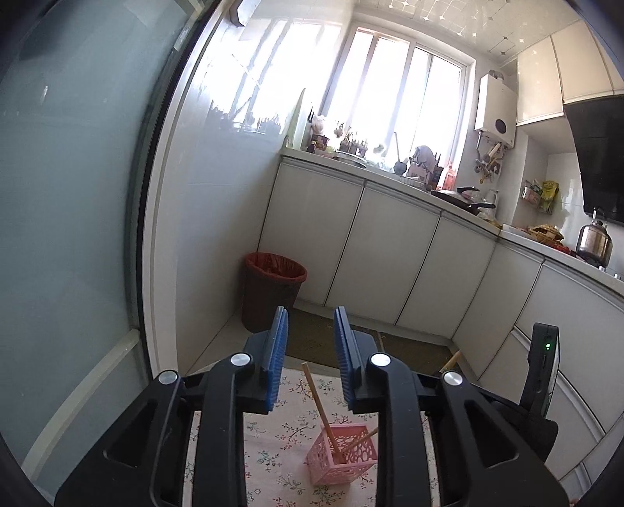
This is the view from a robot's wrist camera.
Question: Along the viewing direction, how far away is the surface at 405,296? Report lengths in mm. Return JSON.
Answer: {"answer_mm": 1166}

Question: what depth is the surface at 366,138 at
Report lengths in mm. Return JSON.
Answer: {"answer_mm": 1548}

Question: Estimate the true distance between the surface at 396,88 and the surface at 200,332. Report lengths in mm. Return JSON.
Answer: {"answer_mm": 1977}

Question: How far off is the surface at 396,88 from whoever took this picture? Report lengths in mm. Return JSON.
Answer: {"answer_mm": 1439}

Question: the depth at the surface at 506,295? Report lengths in mm. Return JSON.
Answer: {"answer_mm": 858}

Question: Need depth of the surface at 388,109 from the camera. Report lengths in mm. Return JSON.
Answer: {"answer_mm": 1491}

